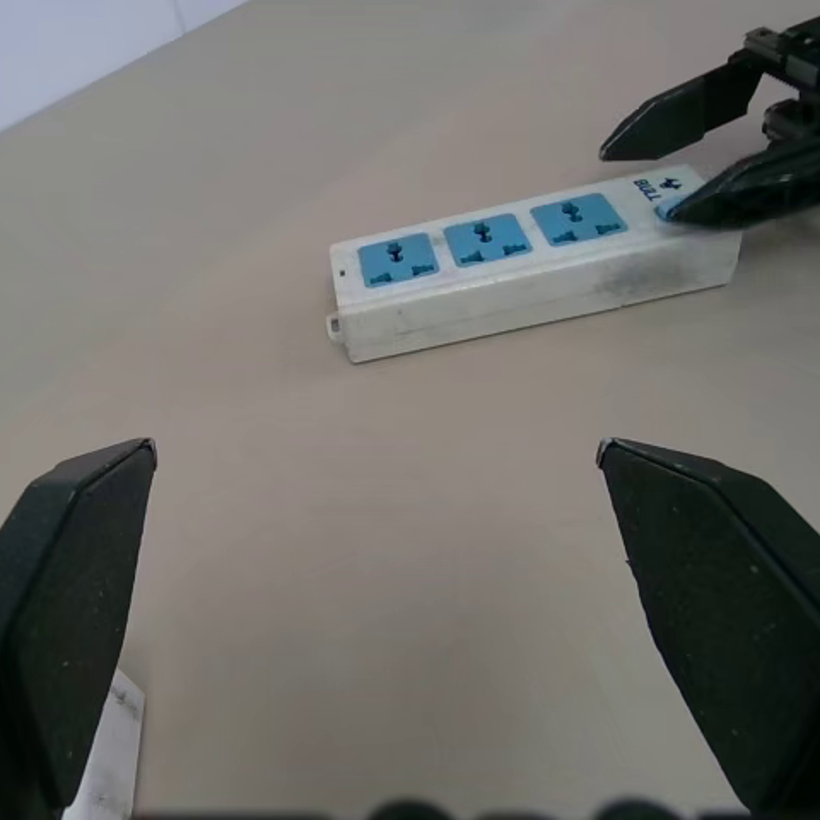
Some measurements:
(1) Distance of the power strip from the lens?
1. 28.0 centimetres
2. 59.5 centimetres
3. 13.1 centimetres
4. 6.2 centimetres
Solution: 1
(2) Please estimate the real-world length of the power strip, taking its longest visible dimension.
1. 14.8 centimetres
2. 30.1 centimetres
3. 60.9 centimetres
Solution: 1
